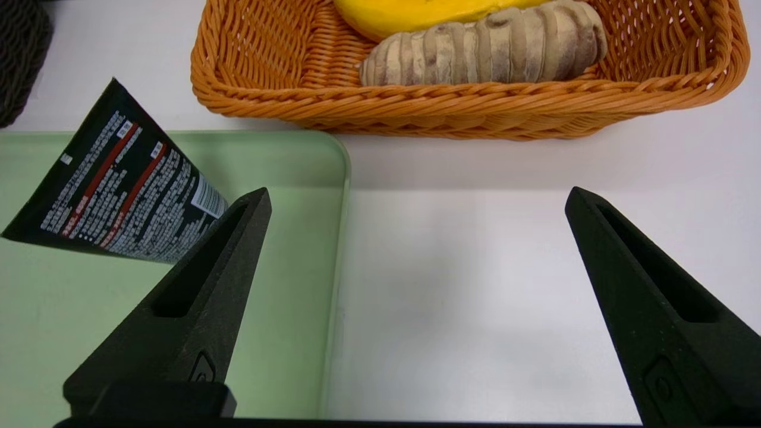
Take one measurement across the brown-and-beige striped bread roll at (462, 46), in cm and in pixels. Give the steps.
Real size ≈ 13.8 cm
Edge pixels: (369, 53), (605, 37)
Apparent size = √((605 − 369)² + (53 − 37)²) = 237 px
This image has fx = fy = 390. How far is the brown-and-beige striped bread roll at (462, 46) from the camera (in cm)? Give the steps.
Depth = focal length × real size ÷ apparent size = 390 × 13.8 ÷ 237 = 22.7 cm
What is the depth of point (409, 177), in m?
0.286
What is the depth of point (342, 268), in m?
0.266
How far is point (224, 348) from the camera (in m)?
0.084
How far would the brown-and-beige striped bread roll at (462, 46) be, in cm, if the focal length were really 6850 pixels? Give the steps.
Depth = focal length × real size ÷ apparent size = 6850 × 13.8 ÷ 237 = 398.9 cm
